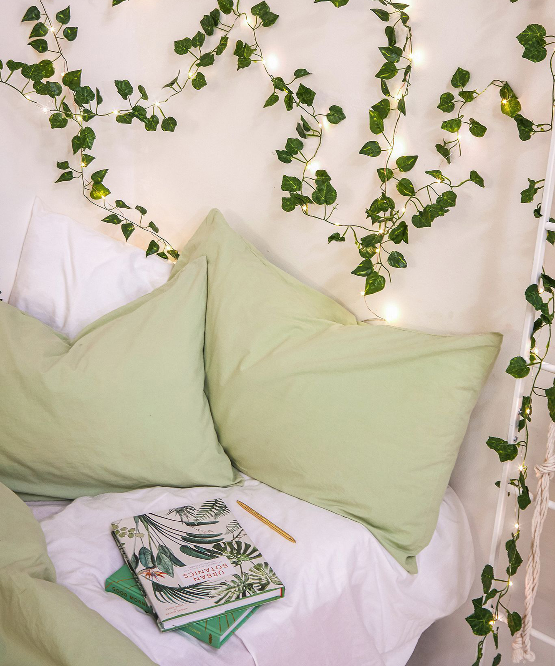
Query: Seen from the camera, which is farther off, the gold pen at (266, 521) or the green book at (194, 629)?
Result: the gold pen
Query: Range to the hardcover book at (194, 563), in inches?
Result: 61.5 inches
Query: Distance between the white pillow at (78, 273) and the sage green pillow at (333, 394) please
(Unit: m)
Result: 0.741 meters
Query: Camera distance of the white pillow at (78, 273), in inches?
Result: 84.9 inches
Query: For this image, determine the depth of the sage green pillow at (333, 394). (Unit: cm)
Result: 178.7 centimeters
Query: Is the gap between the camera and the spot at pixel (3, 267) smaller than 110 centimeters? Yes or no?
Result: no
